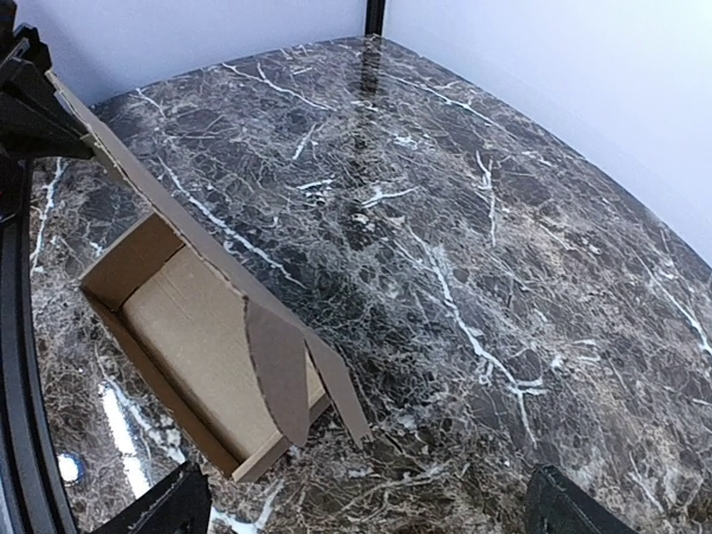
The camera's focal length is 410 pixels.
estimated depth of the box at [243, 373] (centimetres): 27.1
left or right from the fingertips to the box: left
